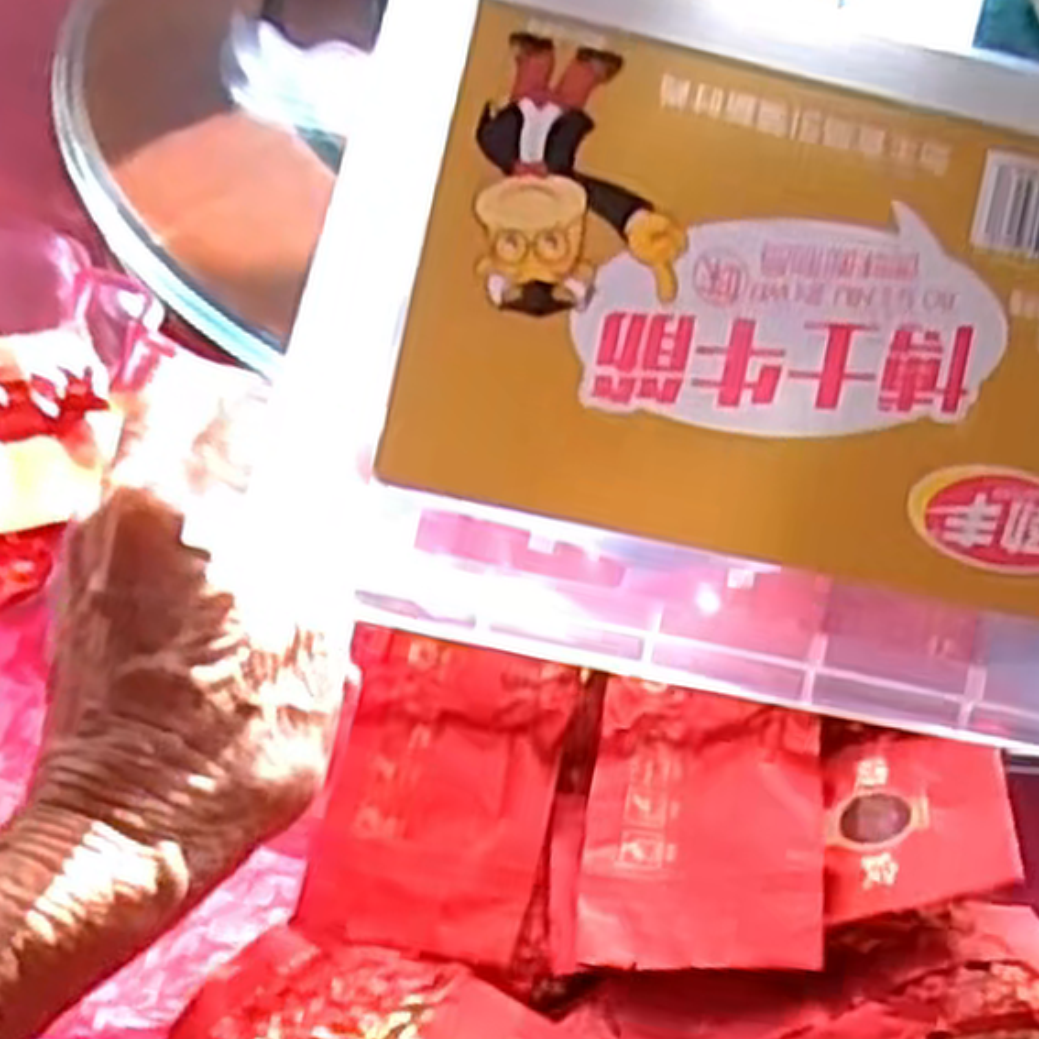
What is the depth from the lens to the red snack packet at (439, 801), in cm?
36.7
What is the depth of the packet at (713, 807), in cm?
34.4
